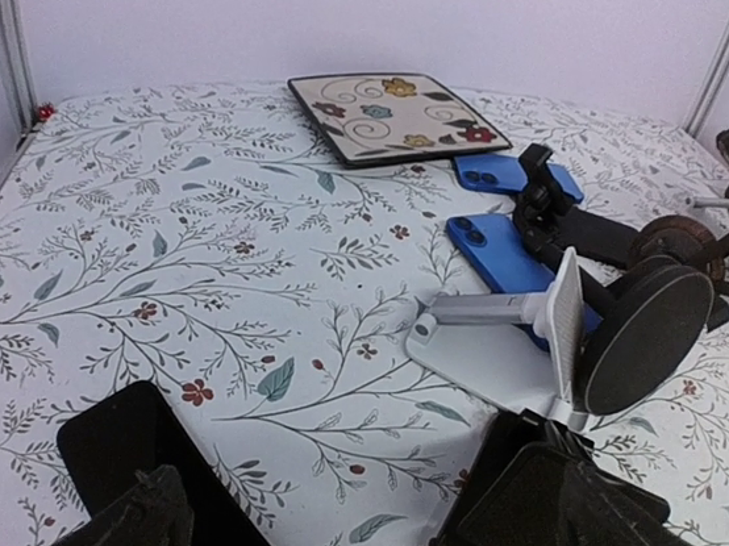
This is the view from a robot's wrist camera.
Q: From the camera's point of view, is the spot at pixel x=91, y=170 or the spot at pixel x=457, y=532 farther away?
A: the spot at pixel x=457, y=532
B: the spot at pixel x=91, y=170
A: B
Q: How far off is the spot at pixel x=461, y=180 from whoever took this picture?
A: 0.23 meters
B: 0.43 meters
A: B
Q: Distance of the spot at pixel x=111, y=207 from the lens?
A: 0.19 meters
B: 0.35 meters
C: 0.11 meters
D: 0.64 meters
A: B
Q: Give me the depth of the spot at pixel x=190, y=230.
A: 1.62 meters
B: 3.52 meters
C: 0.34 meters
D: 0.74 meters
A: C
